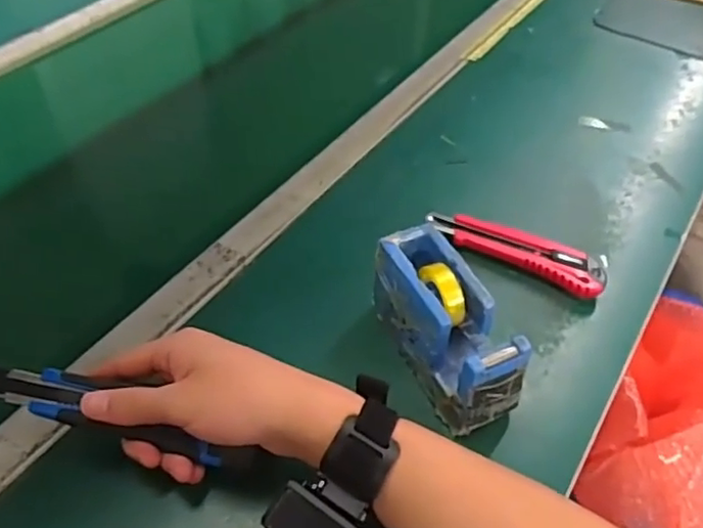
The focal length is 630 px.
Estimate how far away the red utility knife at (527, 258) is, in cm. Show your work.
Opposite edges: (428, 221), (607, 278)
Actual size parallel to the image plane ≈ 16.3 cm
Apparent size = sqrt((607 - 428)^2 + (278 - 221)^2) = 188 px
Depth = focal length * actual size / apparent size = 630 * 16.3 / 188 = 54.6 cm
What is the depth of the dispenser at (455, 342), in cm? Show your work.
Opposite edges: (394, 232), (502, 415)
Actual size parallel to the image plane ≈ 15.1 cm
Apparent size = sqrt((502 - 394)^2 + (415 - 232)^2) = 212 px
Depth = focal length * actual size / apparent size = 630 * 15.1 / 212 = 44.9 cm
